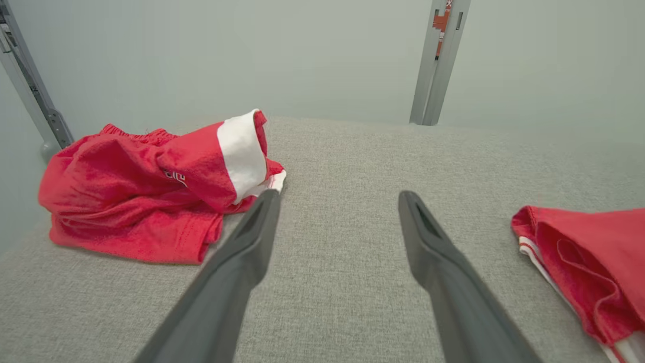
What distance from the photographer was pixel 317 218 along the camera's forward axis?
0.249 m

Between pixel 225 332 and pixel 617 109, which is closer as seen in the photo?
pixel 225 332

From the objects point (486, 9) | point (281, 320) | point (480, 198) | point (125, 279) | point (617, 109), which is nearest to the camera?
point (281, 320)

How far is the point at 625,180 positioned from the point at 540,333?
269mm

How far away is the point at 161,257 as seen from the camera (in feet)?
0.693

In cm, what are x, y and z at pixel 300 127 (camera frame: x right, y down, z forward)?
(-3.1, -7.6, 41.0)

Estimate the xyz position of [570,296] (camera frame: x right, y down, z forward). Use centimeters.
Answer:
(16.4, 7.6, 17.9)

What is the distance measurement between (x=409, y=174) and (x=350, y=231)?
109 millimetres

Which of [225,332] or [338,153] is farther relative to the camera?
[338,153]

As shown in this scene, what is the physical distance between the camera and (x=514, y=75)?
2.158 feet

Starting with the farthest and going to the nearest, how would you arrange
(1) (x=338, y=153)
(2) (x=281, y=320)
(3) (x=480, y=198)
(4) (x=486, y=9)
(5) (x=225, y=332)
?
(4) (x=486, y=9) → (1) (x=338, y=153) → (3) (x=480, y=198) → (2) (x=281, y=320) → (5) (x=225, y=332)

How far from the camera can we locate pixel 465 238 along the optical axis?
0.230 metres

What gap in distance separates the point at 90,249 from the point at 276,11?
589mm

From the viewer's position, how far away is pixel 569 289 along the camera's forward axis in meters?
0.182

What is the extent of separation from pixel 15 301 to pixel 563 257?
38.5 cm

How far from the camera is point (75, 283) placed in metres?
0.203

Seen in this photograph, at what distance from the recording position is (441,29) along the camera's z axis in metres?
0.622

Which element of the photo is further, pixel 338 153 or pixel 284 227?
pixel 338 153

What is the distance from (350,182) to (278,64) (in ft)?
1.641

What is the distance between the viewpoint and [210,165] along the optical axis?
0.711ft

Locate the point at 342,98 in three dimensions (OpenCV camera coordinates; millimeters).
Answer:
(51, -208, 720)

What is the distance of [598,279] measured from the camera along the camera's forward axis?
0.550 ft

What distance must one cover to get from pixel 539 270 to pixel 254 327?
0.681 feet
